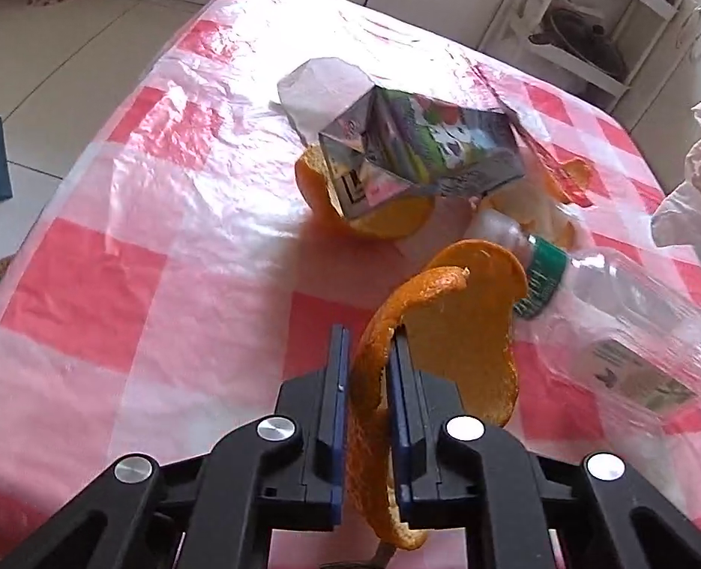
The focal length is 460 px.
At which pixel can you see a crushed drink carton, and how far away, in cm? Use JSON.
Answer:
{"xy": [424, 163], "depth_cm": 17.0}

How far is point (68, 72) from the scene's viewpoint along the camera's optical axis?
2.733 ft

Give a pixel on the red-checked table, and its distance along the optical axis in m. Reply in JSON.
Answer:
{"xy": [183, 273], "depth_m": 0.179}

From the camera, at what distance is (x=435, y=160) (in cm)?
17.2

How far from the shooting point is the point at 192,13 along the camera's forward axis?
3.663 ft

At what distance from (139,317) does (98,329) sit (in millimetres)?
17

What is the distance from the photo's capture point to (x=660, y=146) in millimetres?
903

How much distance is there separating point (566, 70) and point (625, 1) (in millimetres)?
359

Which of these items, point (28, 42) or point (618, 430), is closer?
point (618, 430)

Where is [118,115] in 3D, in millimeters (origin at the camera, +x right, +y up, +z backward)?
(-127, 87, -216)

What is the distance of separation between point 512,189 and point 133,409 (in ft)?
0.736

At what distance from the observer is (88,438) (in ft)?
0.417

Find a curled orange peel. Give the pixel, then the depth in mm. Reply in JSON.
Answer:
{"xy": [461, 312], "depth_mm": 144}

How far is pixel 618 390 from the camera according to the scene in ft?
0.662

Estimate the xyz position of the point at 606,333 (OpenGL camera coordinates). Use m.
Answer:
(0.113, -0.025, -0.183)

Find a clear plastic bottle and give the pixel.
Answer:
[610,326]

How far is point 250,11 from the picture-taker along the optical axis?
333mm

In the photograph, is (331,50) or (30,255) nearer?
(30,255)

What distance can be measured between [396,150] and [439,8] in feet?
3.999

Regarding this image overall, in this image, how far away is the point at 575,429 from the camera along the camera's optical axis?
0.198 meters

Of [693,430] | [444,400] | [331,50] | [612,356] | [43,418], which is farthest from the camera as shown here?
[331,50]
